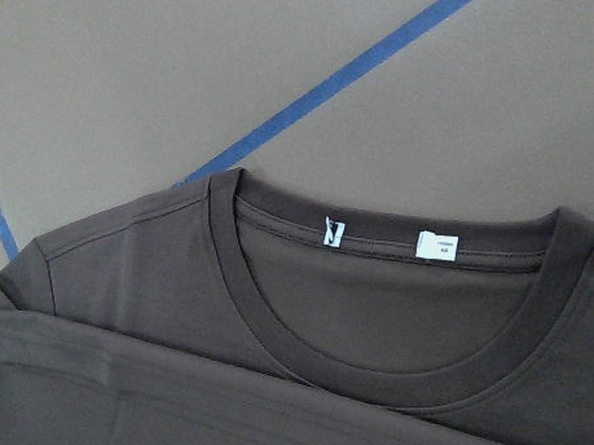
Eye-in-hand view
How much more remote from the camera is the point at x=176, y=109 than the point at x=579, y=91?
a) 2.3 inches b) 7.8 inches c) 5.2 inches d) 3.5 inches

d)

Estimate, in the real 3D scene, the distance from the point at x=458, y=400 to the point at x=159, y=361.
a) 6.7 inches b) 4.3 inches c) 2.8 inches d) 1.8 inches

a)

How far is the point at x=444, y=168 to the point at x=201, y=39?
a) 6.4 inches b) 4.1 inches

a)

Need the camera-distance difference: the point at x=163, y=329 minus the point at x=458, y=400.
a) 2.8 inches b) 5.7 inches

a)

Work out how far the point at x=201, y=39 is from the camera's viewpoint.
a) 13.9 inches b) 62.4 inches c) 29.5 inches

a)

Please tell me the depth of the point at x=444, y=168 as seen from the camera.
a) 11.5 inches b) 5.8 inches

a)

